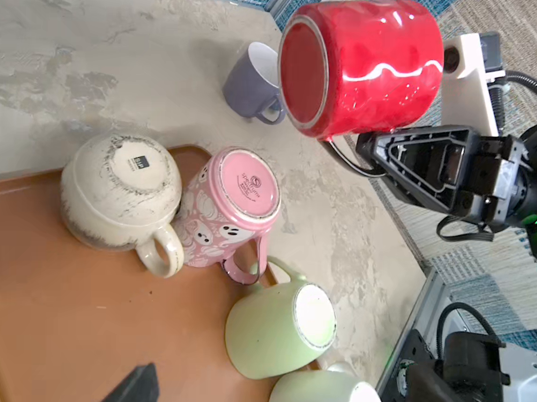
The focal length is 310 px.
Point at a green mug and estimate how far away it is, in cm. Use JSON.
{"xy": [280, 323], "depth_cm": 29.4}
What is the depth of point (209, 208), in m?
0.29
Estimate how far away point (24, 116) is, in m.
0.32
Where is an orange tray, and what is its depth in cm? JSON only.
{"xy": [71, 315], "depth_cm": 26.8}
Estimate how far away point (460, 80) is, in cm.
26.6
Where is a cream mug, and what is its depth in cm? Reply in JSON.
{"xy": [121, 183], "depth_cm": 25.5}
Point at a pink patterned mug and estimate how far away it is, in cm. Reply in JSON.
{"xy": [227, 214], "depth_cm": 28.1}
